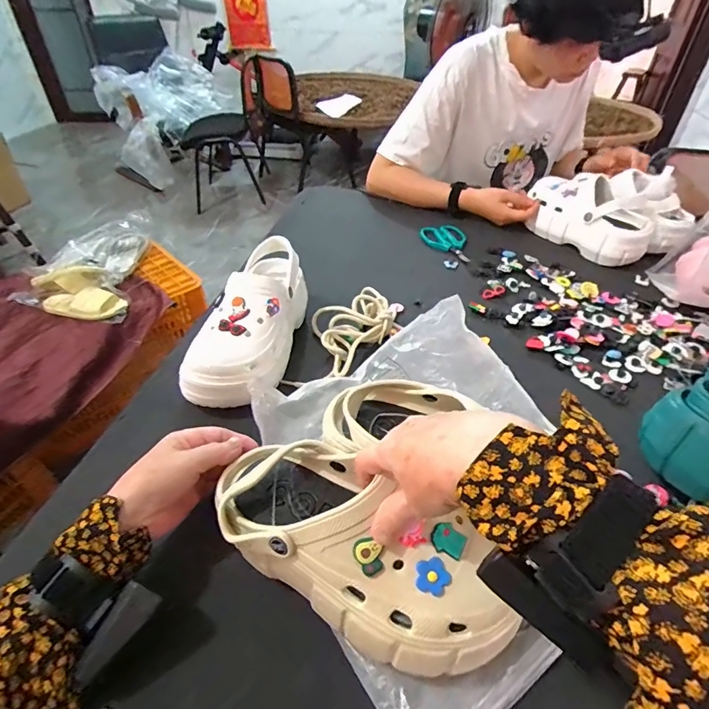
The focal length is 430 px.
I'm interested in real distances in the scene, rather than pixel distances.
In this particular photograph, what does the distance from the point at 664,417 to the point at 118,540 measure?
0.512m

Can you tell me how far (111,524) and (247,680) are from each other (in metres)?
0.176

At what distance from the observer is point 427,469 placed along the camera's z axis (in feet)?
0.814

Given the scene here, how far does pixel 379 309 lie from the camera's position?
64.3cm

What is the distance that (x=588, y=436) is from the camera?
212mm

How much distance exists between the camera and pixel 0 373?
120.2cm

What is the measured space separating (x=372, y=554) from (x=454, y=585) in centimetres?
6.1

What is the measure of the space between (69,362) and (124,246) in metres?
0.553

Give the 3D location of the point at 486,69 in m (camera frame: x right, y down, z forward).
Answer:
(0.271, -0.583, 0.889)

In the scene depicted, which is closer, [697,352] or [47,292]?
[697,352]

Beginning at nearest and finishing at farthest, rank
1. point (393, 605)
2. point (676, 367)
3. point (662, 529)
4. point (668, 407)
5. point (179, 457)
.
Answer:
point (662, 529) < point (393, 605) < point (179, 457) < point (668, 407) < point (676, 367)

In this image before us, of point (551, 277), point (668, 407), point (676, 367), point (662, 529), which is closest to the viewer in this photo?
point (662, 529)

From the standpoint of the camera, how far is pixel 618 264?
0.782 metres

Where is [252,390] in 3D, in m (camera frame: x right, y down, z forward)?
(-0.112, 0.039, 0.476)

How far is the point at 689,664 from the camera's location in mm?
155

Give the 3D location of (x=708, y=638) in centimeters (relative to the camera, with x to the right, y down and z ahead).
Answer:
(12.7, 10.2, 15.6)

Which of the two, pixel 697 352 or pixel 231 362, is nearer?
pixel 231 362

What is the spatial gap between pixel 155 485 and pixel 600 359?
22.65 inches

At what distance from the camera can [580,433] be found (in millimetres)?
213

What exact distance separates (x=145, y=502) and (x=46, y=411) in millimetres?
1142

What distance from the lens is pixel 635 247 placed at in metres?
0.761

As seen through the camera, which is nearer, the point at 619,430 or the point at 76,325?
the point at 619,430

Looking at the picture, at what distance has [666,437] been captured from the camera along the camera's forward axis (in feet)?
1.428
